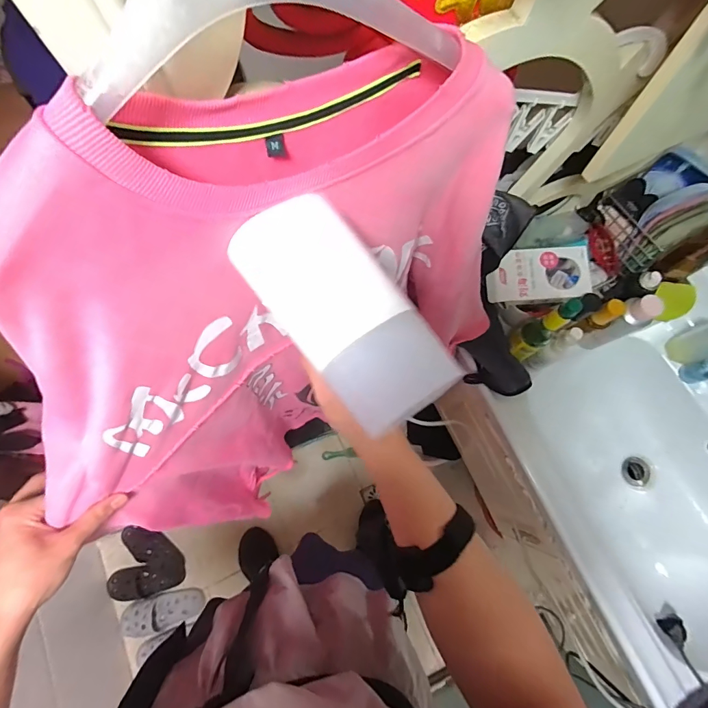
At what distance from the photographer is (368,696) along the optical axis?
31.2 cm

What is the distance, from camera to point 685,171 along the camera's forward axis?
0.64 m

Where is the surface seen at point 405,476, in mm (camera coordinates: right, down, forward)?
(44, 107, 348)

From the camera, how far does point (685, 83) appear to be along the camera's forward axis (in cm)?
35.8

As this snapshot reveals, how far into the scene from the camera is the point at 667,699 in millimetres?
621

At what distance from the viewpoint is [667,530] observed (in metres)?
0.84

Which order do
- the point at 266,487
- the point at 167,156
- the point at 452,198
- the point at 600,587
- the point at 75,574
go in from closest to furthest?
the point at 167,156 < the point at 452,198 < the point at 600,587 < the point at 266,487 < the point at 75,574

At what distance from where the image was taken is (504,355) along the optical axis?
0.72 metres

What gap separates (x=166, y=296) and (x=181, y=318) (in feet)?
0.11

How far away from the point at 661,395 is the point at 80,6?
98.8 centimetres

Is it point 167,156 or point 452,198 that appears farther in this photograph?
point 452,198

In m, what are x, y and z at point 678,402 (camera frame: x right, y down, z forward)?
(0.636, 0.096, 0.786)

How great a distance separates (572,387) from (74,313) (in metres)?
0.90

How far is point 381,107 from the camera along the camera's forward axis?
0.946 feet

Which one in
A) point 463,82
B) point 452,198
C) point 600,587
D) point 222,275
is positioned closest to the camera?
point 463,82

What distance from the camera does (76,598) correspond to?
5.118 ft

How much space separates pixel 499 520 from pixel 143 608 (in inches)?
46.75

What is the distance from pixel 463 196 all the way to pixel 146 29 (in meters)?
0.28

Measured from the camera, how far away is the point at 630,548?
0.81 m

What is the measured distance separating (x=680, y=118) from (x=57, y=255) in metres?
0.57

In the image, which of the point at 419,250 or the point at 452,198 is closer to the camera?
the point at 452,198

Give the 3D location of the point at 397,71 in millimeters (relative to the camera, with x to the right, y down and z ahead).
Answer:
(29, -190, 270)
